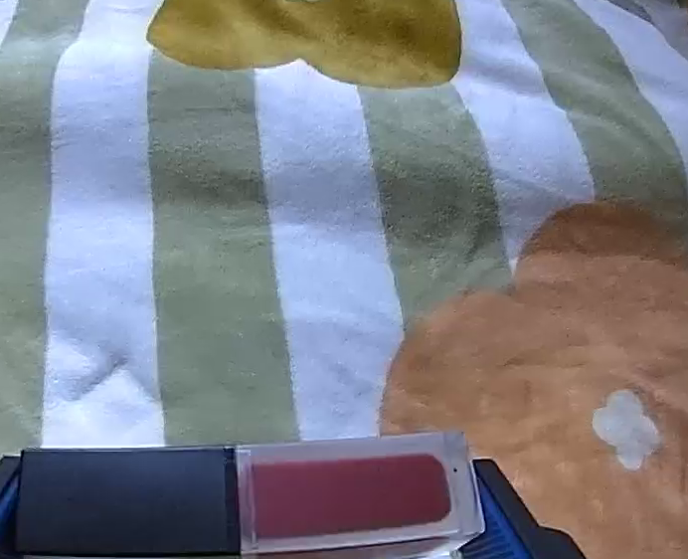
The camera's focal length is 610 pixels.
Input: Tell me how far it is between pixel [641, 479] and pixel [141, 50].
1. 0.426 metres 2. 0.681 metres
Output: 1
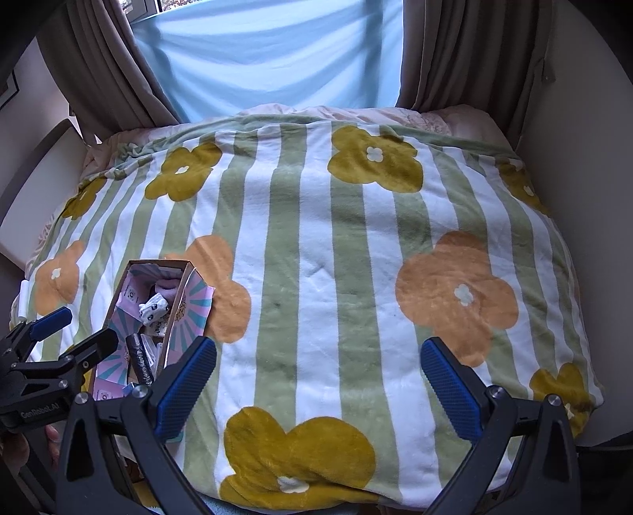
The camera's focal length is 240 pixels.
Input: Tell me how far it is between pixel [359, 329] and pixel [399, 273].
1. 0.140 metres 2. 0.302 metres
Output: 1
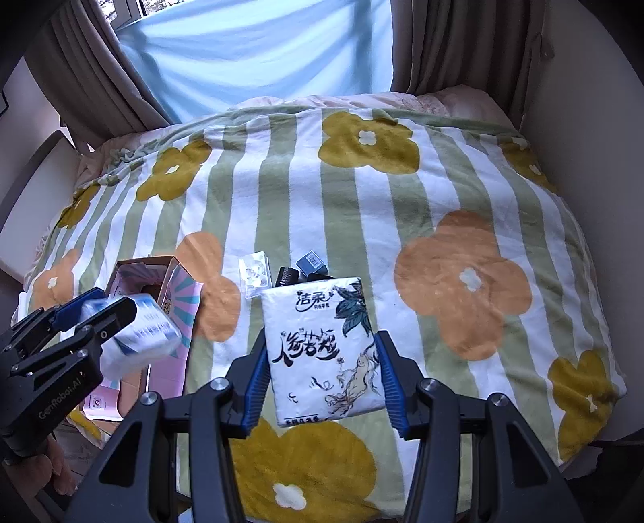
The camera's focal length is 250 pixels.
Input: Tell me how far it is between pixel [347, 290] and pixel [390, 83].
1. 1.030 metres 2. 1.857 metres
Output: 1
